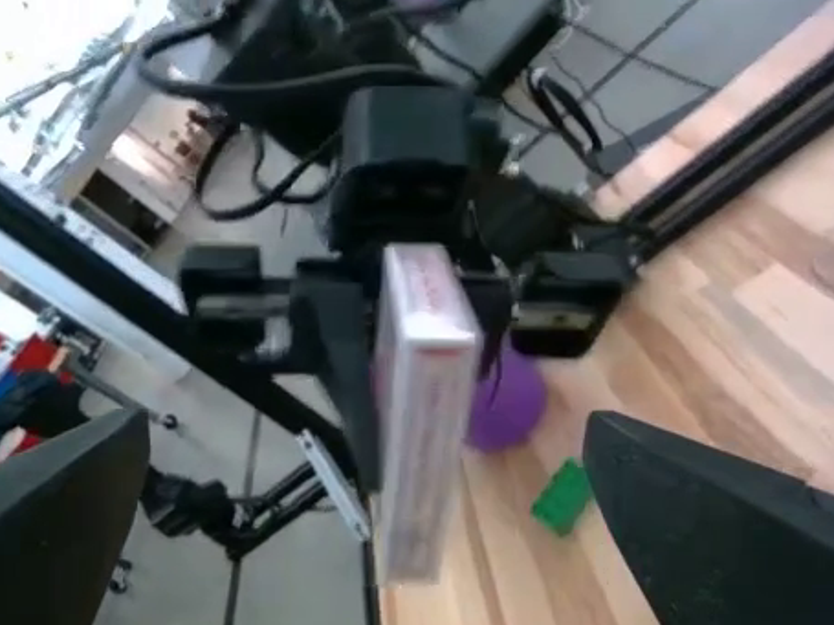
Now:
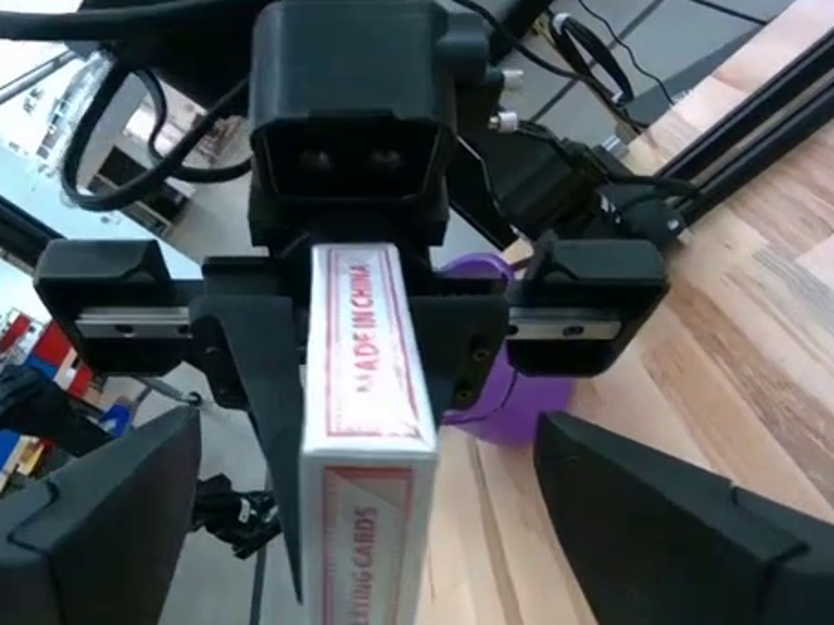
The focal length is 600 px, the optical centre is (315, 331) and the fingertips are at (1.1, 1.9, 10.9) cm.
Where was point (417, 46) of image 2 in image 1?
[455, 119]
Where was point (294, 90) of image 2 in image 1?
[376, 145]
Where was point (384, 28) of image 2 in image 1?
[434, 107]
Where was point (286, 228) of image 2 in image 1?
[356, 237]
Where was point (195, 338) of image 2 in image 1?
[290, 314]
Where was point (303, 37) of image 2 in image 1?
[383, 111]
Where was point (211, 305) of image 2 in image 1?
[305, 289]
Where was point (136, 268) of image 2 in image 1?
[246, 265]
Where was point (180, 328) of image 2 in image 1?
[273, 310]
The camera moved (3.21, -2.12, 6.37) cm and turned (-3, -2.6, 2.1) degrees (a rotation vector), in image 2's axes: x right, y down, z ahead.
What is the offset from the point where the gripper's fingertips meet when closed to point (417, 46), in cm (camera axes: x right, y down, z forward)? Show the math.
Same point in image 1: (455, 119)
Lens distortion: small
With the camera's turn undone = (455, 119) rotated by (3, 2.6, -2.1) degrees = (479, 75)
Parallax in x = 479 − 417 = 62 px
Pixels from centre = 479 − 315 = 164 px
Depth = (focal length × move right − pixels from centre × move ahead) / parallax = (600 × 3.21 − 164 × 6.37) / 62 = (1926 − 1044.68) / 62 = 881.32 / 62 = 14.2 cm
Right of the camera = (x − centre x) × depth / focal length = (417 − 315) × 14.2 / 600 = 2.4 cm
Down from the camera = (y − centre y) × depth / focal length = (46 − 331) × 14.2 / 600 = -6.7 cm
Offset = (right, down, depth) − fingertips = (2.4, -6.7, 14.2) − (1.1, 1.9, 10.9) = (1.3, -8.6, 3.3) cm
Between the fingers? no
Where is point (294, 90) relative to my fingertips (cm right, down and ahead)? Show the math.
Same point in image 1: (376, 145)
Lens distortion: small
With the camera's turn undone = (376, 145) rotated by (3, 2.6, -2.1) degrees = (397, 106)
Parallax in x = 397 − 294 = 103 px
Pixels from centre = 397 − 315 = 82 px
Depth = (focal length × move right − pixels from centre × move ahead) / parallax = (600 × 3.21 − 82 × 6.37) / 103 = (1926 − 522.34) / 103 = 1403.66 / 103 = 13.6 cm
Right of the camera = (x − centre x) × depth / focal length = (294 − 315) × 13.6 / 600 = -0.5 cm
Down from the camera = (y − centre y) × depth / focal length = (90 − 331) × 13.6 / 600 = -5.5 cm
Offset = (right, down, depth) − fingertips = (-0.5, -5.5, 13.6) − (1.1, 1.9, 10.9) = (-1.6, -7.4, 2.7) cm
Between the fingers? no
